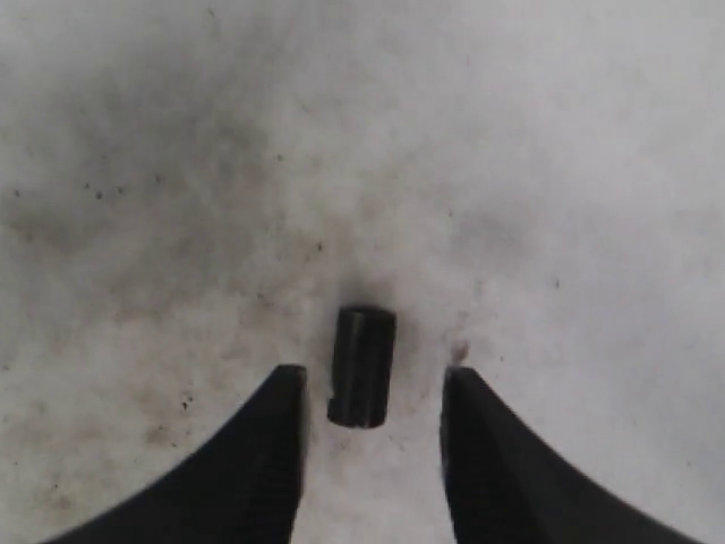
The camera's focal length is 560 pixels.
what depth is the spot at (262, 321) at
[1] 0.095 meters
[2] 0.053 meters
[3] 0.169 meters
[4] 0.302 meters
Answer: 3
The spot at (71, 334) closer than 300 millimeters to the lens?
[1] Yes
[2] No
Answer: 1
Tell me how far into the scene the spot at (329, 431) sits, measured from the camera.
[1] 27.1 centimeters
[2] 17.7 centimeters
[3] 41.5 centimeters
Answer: 2
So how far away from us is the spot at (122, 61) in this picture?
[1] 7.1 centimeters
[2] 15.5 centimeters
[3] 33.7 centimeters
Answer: 2
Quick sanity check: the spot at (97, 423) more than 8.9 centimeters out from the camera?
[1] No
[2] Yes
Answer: 2
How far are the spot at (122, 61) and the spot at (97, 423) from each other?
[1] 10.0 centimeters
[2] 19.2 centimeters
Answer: 1
